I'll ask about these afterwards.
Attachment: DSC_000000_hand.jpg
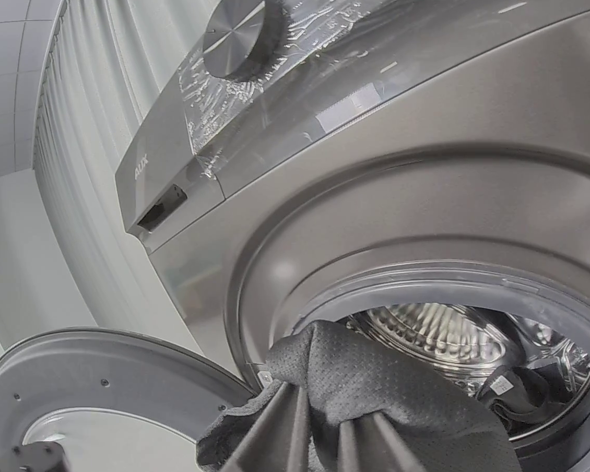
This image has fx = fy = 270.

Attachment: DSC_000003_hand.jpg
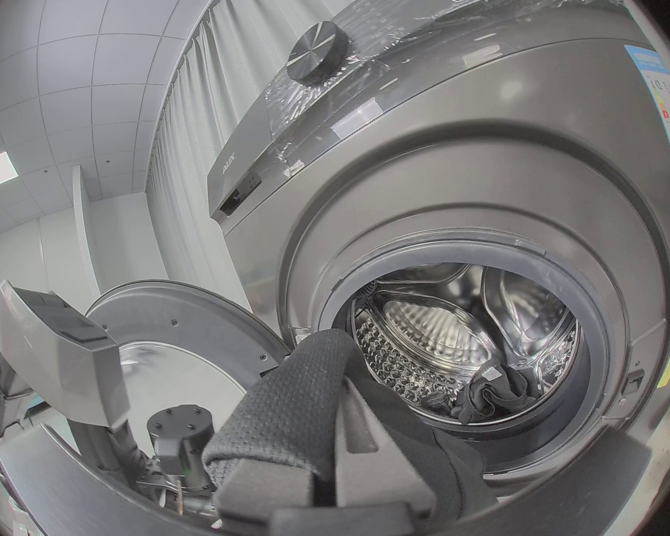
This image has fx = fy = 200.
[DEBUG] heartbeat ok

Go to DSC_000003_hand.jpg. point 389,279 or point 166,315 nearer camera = point 166,315
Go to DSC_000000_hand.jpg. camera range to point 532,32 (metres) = 0.07
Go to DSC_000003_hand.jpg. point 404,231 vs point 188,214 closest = point 404,231
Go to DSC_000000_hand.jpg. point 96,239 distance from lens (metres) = 1.95
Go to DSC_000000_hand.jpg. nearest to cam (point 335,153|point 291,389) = point 291,389
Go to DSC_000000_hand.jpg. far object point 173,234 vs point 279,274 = point 173,234
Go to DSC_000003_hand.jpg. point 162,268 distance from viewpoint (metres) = 3.22
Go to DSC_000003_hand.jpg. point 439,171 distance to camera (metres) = 0.13
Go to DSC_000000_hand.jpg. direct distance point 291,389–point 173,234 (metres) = 0.25
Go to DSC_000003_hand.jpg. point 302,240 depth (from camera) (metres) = 0.23
